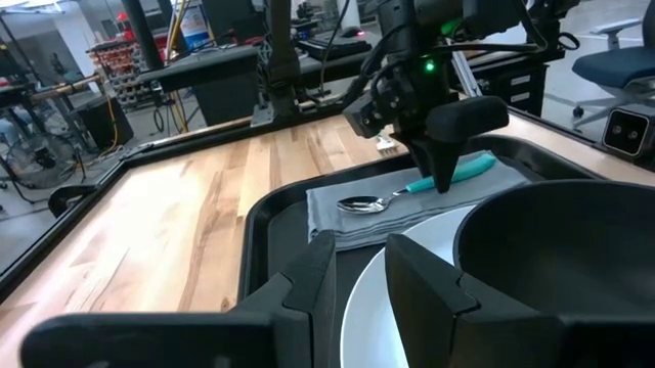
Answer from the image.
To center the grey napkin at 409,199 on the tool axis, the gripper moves 3.1 inches to the right and 3.4 inches down.
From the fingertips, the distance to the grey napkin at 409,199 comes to 10.8 inches.
